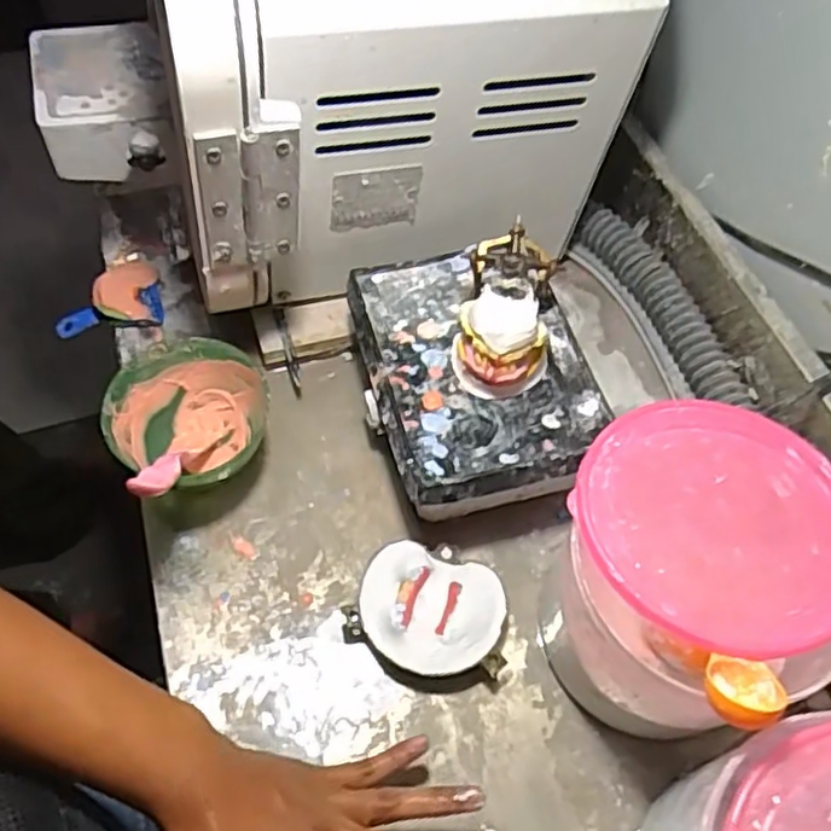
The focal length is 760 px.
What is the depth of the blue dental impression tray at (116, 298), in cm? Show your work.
Opposite edges: (55, 326), (164, 311)
Actual size ≈ 10.3 cm
Size in the image = √((164 − 55)² + (326 − 311)²) = 110 px
Depth = focal length × actual size / size in the image = 760 × 10.3 / 110 = 71.2 cm
